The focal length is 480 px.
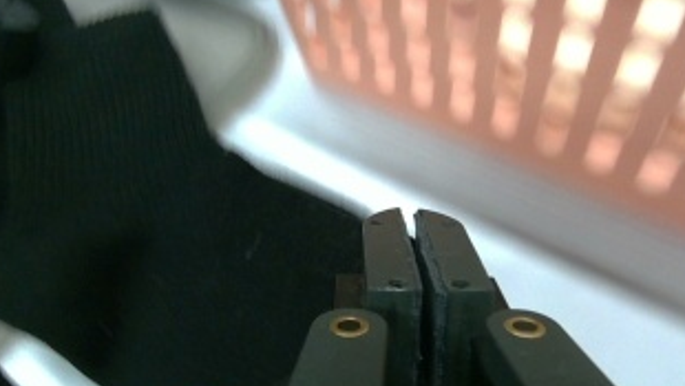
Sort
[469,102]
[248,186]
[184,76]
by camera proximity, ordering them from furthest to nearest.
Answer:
[184,76]
[248,186]
[469,102]

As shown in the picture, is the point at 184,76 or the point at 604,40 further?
the point at 184,76

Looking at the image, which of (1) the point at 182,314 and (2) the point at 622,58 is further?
(1) the point at 182,314

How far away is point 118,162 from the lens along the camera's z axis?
18.5 cm

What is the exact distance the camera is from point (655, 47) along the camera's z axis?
0.100m

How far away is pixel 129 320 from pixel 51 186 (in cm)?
6.8

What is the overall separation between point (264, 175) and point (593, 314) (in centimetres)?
11.9

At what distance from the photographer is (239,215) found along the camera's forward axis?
17.0 cm

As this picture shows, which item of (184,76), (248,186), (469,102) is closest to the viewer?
(469,102)

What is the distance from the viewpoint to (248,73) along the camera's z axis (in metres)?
0.213

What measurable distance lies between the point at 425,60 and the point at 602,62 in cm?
5.3

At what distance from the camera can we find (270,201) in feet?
0.562

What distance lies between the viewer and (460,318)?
7.6 cm

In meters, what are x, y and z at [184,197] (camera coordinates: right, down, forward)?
(-0.057, 0.002, 0.177)

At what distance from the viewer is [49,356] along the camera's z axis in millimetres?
155

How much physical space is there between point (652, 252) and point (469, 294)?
96mm

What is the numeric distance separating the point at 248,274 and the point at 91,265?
0.179 ft

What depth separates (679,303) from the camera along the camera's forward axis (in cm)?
12.8

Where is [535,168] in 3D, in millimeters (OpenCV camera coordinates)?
(64, -8, 156)

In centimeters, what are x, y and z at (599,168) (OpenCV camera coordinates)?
(7.6, -0.7, 13.8)

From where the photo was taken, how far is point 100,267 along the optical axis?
161mm

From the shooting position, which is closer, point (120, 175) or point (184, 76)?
point (120, 175)
